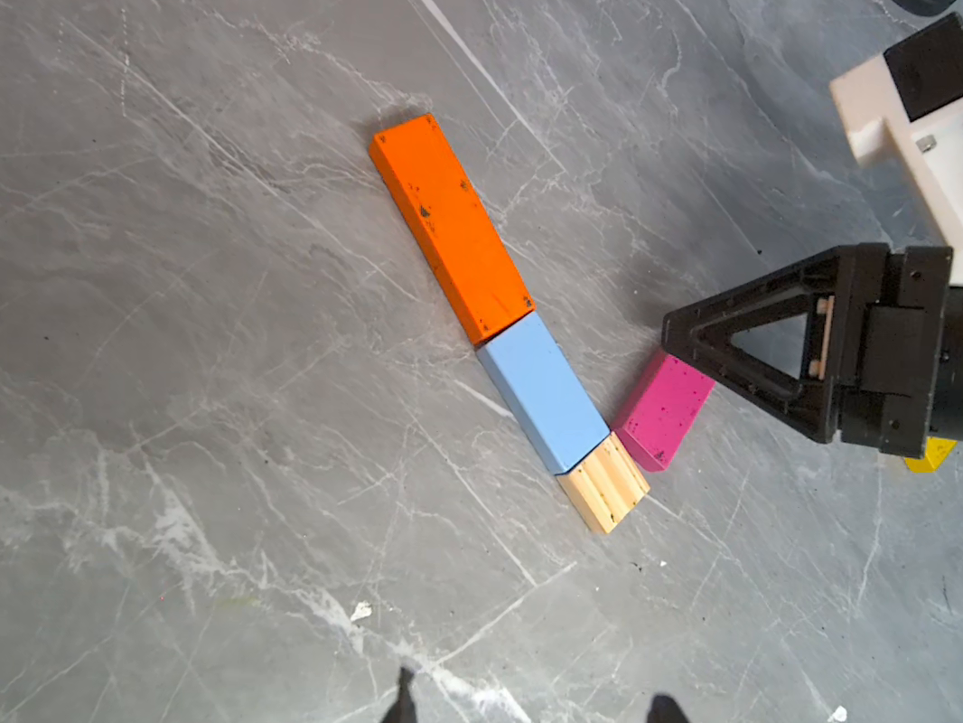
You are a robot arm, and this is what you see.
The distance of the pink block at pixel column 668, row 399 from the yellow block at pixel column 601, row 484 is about 2 inches.
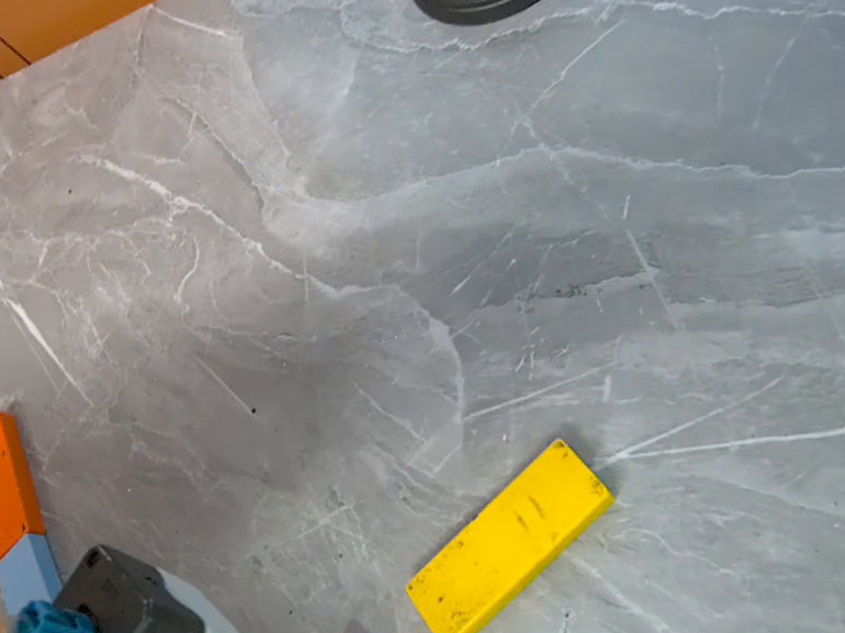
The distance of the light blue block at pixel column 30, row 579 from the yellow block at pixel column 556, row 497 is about 12 inches.
